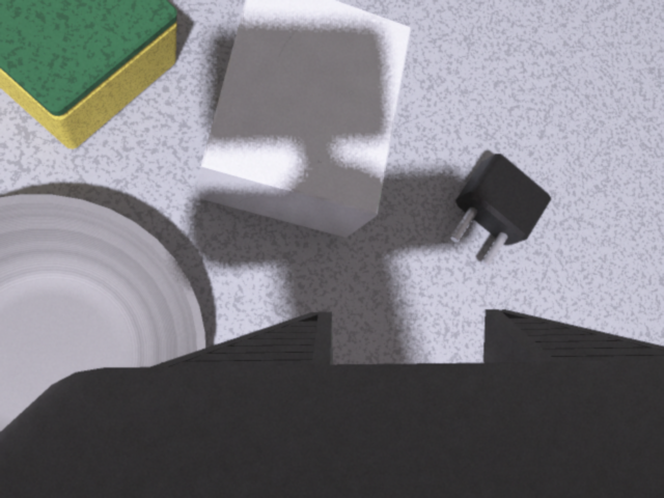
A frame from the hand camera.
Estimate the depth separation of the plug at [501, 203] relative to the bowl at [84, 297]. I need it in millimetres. Estimated 42 mm.
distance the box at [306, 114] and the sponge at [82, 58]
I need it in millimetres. Just about 83 mm.
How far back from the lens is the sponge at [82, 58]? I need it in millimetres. Looks like 207 mm.
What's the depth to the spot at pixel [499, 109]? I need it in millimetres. About 301 mm.
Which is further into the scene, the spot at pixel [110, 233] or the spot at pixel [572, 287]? The spot at pixel [572, 287] is the farther one.
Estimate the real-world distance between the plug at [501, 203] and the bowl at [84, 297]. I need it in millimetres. Estimated: 184 mm.
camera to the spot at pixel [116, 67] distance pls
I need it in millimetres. Roughly 213 mm from the viewpoint.
